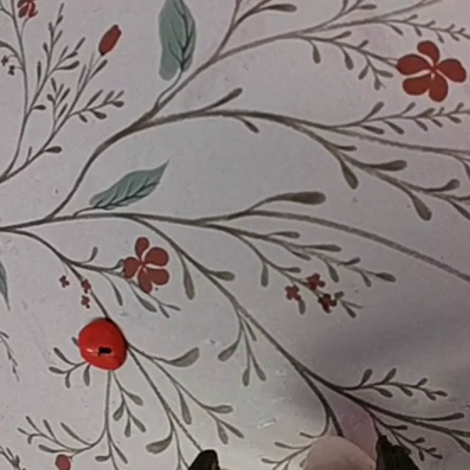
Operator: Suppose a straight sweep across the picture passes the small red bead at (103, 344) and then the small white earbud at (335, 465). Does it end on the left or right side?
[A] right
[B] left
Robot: [A]
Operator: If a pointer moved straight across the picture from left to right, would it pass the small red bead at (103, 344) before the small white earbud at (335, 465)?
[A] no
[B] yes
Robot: [B]
